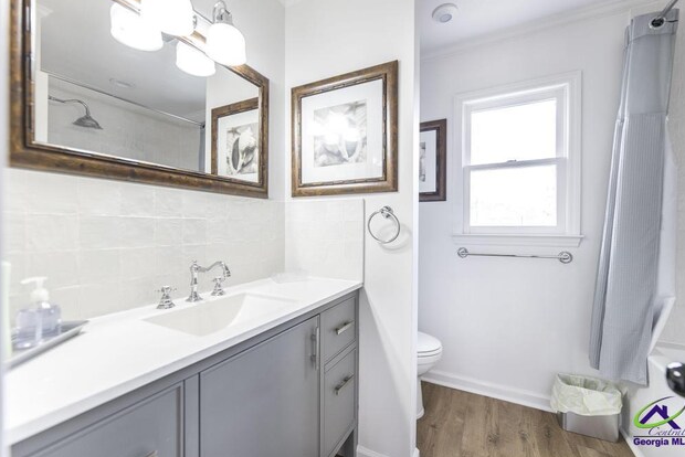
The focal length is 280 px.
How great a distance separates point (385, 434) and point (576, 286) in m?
1.50

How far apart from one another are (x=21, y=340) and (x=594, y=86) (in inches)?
111

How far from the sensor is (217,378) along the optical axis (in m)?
0.75

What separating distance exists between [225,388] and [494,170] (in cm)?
214

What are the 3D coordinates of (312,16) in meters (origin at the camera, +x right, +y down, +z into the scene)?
(-0.18, -1.24, 1.65)

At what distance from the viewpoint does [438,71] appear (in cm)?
221

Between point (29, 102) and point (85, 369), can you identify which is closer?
point (85, 369)

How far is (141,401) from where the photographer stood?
60 cm

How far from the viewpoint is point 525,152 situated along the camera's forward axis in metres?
2.01

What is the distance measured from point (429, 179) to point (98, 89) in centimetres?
199

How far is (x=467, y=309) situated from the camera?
6.97 ft

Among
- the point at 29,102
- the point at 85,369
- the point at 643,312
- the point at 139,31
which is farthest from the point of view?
the point at 643,312

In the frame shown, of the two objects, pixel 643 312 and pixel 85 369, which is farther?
pixel 643 312

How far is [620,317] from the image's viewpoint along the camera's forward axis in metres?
1.54

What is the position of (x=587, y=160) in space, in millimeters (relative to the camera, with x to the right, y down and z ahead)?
(1566, -435, 1783)

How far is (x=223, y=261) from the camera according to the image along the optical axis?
53.3 inches

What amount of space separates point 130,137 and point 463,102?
2102 mm

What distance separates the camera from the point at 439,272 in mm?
2226

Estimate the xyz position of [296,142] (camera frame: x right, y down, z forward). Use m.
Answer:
(-0.27, -0.50, 1.67)

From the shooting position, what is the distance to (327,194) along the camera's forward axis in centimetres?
159

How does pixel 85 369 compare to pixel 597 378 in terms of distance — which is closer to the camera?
pixel 85 369

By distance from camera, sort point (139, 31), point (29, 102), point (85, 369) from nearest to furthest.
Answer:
point (85, 369) < point (29, 102) < point (139, 31)

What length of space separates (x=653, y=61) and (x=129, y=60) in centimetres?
248
